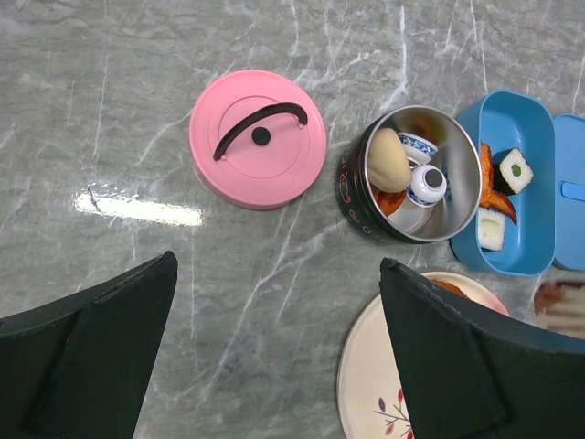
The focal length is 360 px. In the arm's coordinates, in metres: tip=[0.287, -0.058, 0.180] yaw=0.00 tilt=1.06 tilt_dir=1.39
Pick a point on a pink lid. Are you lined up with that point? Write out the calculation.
Pink lid: at (265, 159)
Where the gripper would land if it went straight down: (226, 270)
Gap right in the picture ≈ 0.028 m
Gap up in the picture ≈ 0.096 m
Picture right, in the arm's axes = (cos(yaw), sin(yaw)) = (cos(0.00), sin(0.00)) = (1.000, 0.000)
Picture up, in the arm's axes = (-sin(yaw), cos(yaw)) = (0.000, 1.000)
Move = gap right · picture right + gap up · picture up = 0.028 · (1.000, 0.000) + 0.096 · (0.000, 1.000) = (0.028, 0.096) m
New position = tip + move = (0.287, -0.058) + (0.028, 0.096) = (0.315, 0.038) m
Distance to move = √(0.028² + 0.096²) = 0.100 m
Lined up (within 0.02 m)? 0.100 ≥ 0.02, so no
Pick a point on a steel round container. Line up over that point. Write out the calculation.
Steel round container: at (455, 159)
Where the gripper would land if it went straight down: (226, 270)
Gap right in the picture ≈ 0.203 m
Gap up in the picture ≈ 0.104 m
Picture right, in the arm's axes = (cos(yaw), sin(yaw)) = (cos(0.00), sin(0.00)) = (1.000, 0.000)
Picture up, in the arm's axes = (-sin(yaw), cos(yaw)) = (0.000, 1.000)
Move = gap right · picture right + gap up · picture up = 0.203 · (1.000, 0.000) + 0.104 · (0.000, 1.000) = (0.203, 0.104) m
New position = tip + move = (0.287, -0.058) + (0.203, 0.104) = (0.490, 0.046) m
Distance to move = √(0.203² + 0.104²) = 0.228 m
Lined up before moving (within 0.02 m)? 0.228 ≥ 0.02, so no
